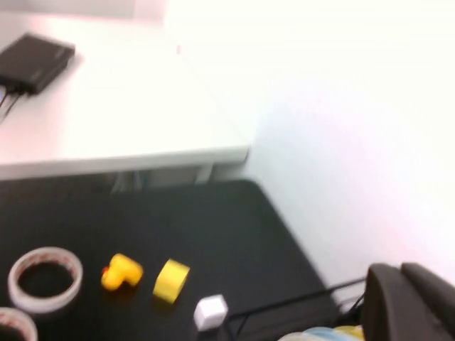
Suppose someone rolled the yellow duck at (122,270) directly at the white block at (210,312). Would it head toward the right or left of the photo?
right
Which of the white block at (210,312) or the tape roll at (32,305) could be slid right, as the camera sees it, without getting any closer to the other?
the white block
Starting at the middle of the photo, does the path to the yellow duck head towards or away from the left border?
towards
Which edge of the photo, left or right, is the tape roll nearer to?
left
